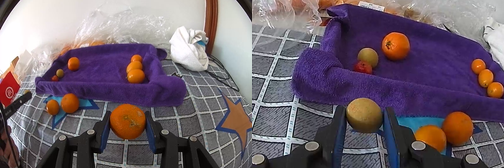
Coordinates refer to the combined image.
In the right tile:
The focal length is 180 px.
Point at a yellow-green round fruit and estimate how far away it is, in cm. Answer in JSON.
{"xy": [364, 115], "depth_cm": 11.0}
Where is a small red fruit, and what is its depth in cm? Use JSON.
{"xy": [363, 67], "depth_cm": 21.2}
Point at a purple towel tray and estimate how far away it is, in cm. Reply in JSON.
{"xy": [396, 97], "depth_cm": 18.3}
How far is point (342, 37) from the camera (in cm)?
26.1
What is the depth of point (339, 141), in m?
0.086
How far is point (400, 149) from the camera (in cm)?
7.4
